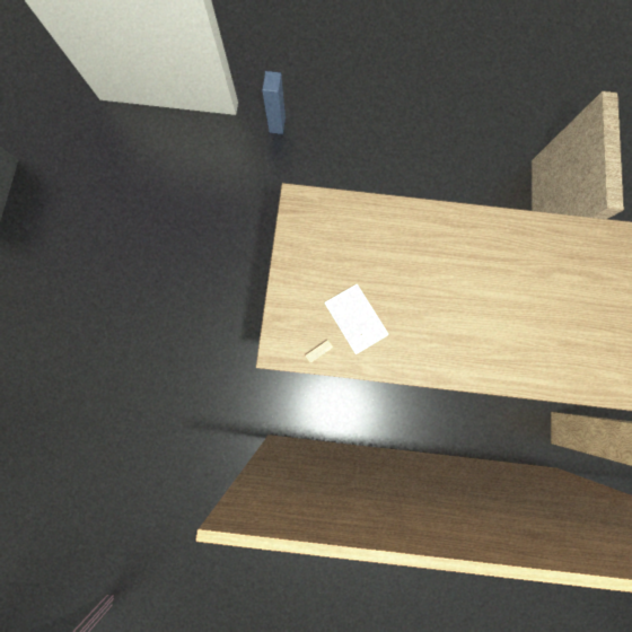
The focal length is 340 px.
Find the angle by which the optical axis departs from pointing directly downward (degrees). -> 10
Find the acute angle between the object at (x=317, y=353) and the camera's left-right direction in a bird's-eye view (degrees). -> 35
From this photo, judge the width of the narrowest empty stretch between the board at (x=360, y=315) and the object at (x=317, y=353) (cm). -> 5.2
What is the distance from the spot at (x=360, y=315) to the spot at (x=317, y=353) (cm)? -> 18.4
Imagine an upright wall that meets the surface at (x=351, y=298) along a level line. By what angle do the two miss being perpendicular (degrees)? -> 0
